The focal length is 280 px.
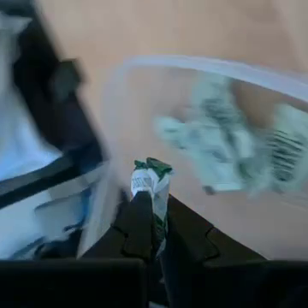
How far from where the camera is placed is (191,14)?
0.560 ft

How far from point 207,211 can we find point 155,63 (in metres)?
0.12

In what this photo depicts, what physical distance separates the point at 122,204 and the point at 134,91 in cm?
13.1

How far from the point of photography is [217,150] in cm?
18.4

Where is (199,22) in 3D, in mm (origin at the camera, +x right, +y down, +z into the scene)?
(27, -79, 169)

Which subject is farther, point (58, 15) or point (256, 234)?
point (58, 15)

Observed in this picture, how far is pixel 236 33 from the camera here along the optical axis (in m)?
0.16

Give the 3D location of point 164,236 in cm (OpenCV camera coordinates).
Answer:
(0.3, 2.6, 8.7)

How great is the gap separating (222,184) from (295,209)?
0.04 meters

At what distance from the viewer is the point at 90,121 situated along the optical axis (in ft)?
0.95

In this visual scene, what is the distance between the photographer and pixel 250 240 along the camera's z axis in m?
0.21

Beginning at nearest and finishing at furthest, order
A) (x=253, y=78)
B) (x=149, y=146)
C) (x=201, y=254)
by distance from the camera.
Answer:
(x=201, y=254)
(x=253, y=78)
(x=149, y=146)

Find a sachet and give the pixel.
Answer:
(149, 185)

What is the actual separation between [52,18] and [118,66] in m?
0.10

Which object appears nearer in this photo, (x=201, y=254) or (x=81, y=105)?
(x=201, y=254)

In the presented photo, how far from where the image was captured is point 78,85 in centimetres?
27.7

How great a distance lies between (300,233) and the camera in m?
0.18

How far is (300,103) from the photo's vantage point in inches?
6.00
